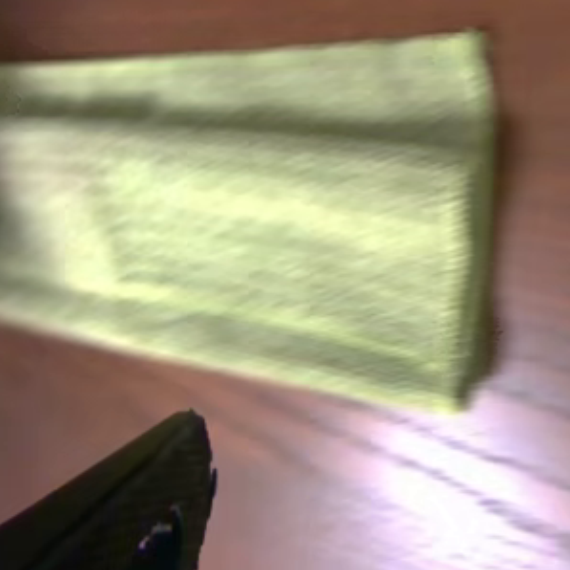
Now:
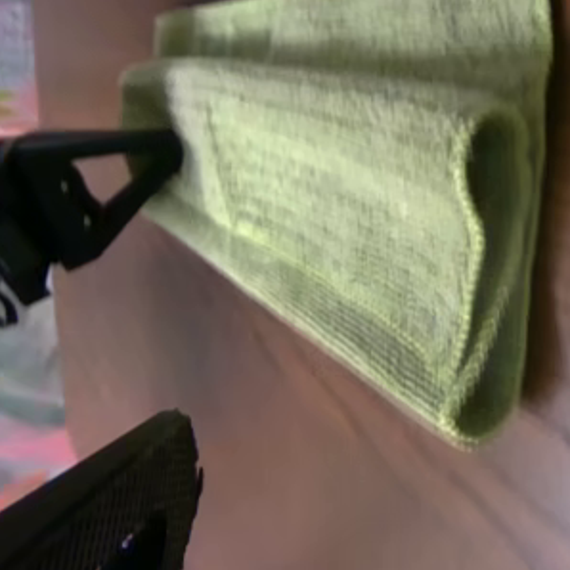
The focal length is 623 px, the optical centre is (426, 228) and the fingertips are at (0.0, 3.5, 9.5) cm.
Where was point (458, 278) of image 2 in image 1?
[443, 290]
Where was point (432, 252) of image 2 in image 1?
[409, 275]
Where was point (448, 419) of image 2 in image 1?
[450, 400]
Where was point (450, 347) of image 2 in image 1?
[442, 344]
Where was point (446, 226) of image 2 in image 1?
[431, 252]
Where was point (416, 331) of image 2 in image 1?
[398, 341]
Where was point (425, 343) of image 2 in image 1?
[413, 347]
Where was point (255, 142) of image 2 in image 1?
[169, 201]
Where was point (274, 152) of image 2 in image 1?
[196, 208]
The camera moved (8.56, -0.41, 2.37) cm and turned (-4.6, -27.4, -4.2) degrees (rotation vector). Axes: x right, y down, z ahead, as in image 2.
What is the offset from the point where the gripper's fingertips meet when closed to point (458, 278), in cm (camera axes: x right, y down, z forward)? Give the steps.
Match in image 1: (443, 290)
Lens distortion: small
With the camera's turn undone = (443, 290) rotated by (4.6, 27.4, 4.2) degrees = (766, 257)
Shift in x = 766 - 458 = 308 px
Pixels from centre = 766 - 426 = 340 px
Depth = (focal length * move right - pixels from centre * move ahead) / shift = (623 * 8.56 - 340 * 2.37) / 308 = (5332.88 - 805.8) / 308 = 4527.08 / 308 = 14.7 cm
Right of the camera = (x - centre x) * depth / focal length = (458 - 426) * 14.7 / 623 = 0.8 cm
Down from the camera = (y - centre y) * depth / focal length = (278 - 228) * 14.7 / 623 = 1.2 cm
From the fingertips = (right, down, depth) - fingertips = (0.8, 1.2, 14.7) - (0.0, 3.5, 9.5) = (0.8, -2.3, 5.2) cm
Between the fingers? no
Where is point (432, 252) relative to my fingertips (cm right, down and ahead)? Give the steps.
Match in image 1: (409, 275)
Lens distortion: small
With the camera's turn undone = (409, 275) rotated by (4.6, 27.4, 4.2) degrees = (725, 237)
Shift in x = 725 - 432 = 293 px
Pixels from centre = 725 - 426 = 299 px
Depth = (focal length * move right - pixels from centre * move ahead) / shift = (623 * 8.56 - 299 * 2.37) / 293 = (5332.88 - 708.63) / 293 = 4624.25 / 293 = 15.8 cm
Right of the camera = (x - centre x) * depth / focal length = (432 - 426) * 15.8 / 623 = 0.2 cm
Down from the camera = (y - centre y) * depth / focal length = (252 - 228) * 15.8 / 623 = 0.6 cm
From the fingertips = (right, down, depth) - fingertips = (0.2, 0.6, 15.8) - (0.0, 3.5, 9.5) = (0.2, -2.9, 6.3) cm
Between the fingers? no
